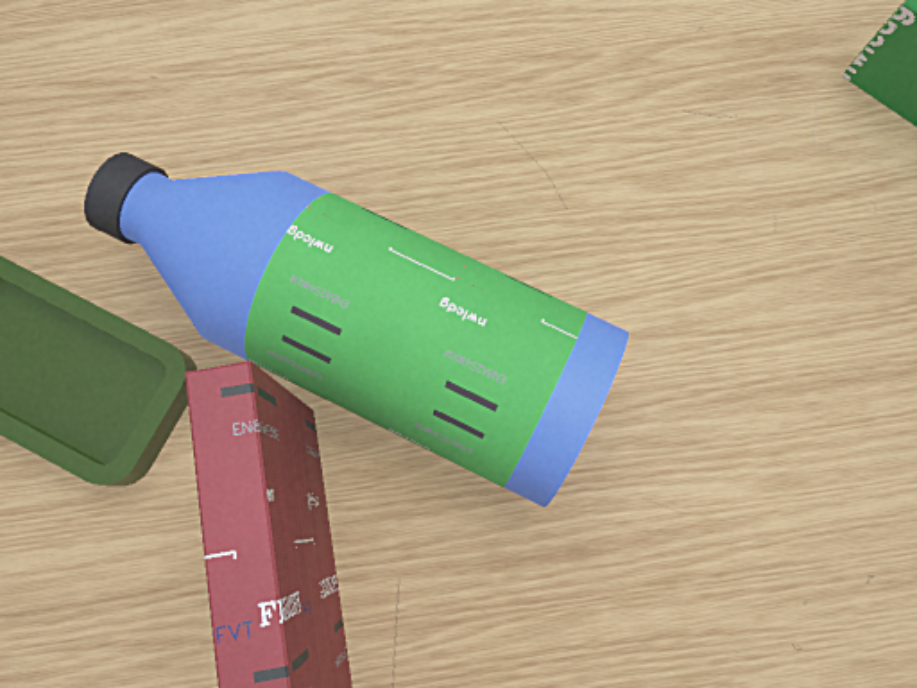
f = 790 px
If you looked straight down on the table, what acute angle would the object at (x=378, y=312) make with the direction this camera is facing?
65 degrees.
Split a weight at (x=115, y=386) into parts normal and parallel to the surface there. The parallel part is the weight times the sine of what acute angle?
0 degrees.
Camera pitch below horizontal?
77 degrees.
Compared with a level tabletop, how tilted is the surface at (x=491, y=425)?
36 degrees.
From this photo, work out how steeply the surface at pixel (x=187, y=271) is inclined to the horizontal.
46 degrees.
